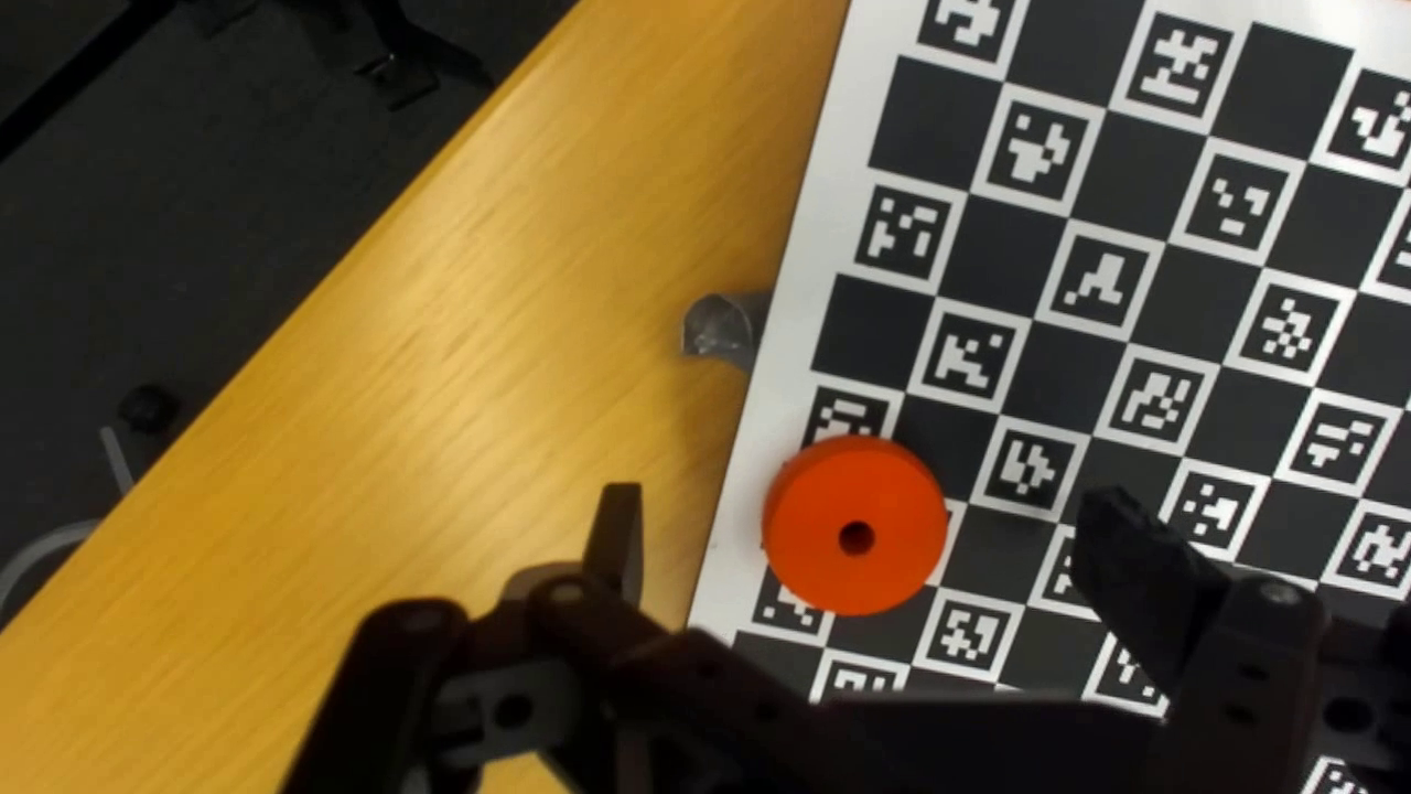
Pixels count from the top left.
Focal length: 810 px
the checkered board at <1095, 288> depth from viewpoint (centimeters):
16
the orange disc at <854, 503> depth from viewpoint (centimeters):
16
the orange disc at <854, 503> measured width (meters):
0.04
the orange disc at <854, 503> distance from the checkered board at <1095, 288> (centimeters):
6
